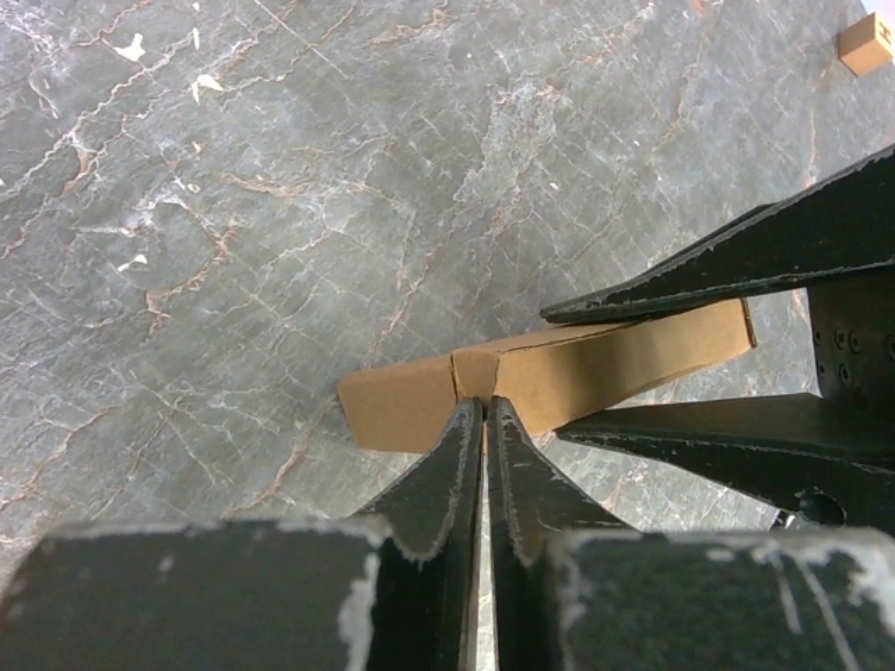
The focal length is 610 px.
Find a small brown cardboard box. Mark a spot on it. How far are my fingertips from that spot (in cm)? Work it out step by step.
Where the fingertips would meet: at (484, 413), depth ≈ 14.9 cm
Small brown cardboard box: at (567, 371), depth ≈ 16.8 cm
Forward = object depth - fingertip depth = 16.8 - 14.9 = 1.9 cm
Right of the fingertips ≈ 2.3 cm
Down from the fingertips ≈ -0.9 cm
Straight-line distance = sqrt(forward^2 + right^2 + down^2) = sqrt(1.9^2 + 2.3^2 + (-0.9)^2) = 3.1 cm
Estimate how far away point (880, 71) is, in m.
0.55
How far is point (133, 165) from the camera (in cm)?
20.0
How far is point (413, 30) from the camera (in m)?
0.27
